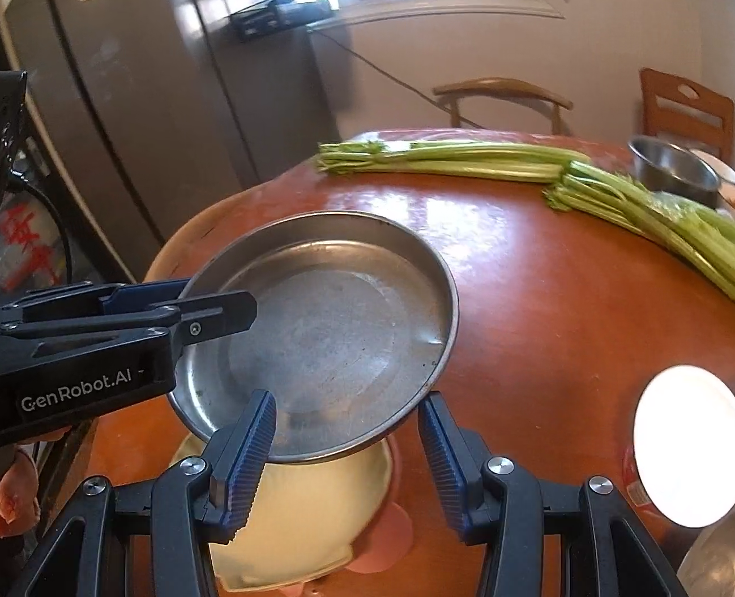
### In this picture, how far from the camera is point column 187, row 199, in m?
The estimated depth of point column 187, row 199 from the camera is 0.915 m.

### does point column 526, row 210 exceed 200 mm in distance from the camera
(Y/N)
Y

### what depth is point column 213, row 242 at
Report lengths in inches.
Point column 213, row 242 is at a depth of 18.2 in.

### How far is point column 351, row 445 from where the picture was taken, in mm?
Point column 351, row 445 appears at a camera distance of 113 mm.

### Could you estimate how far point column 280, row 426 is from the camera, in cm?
Looking through the camera, point column 280, row 426 is about 13.4 cm away.

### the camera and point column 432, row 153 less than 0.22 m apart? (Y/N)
N

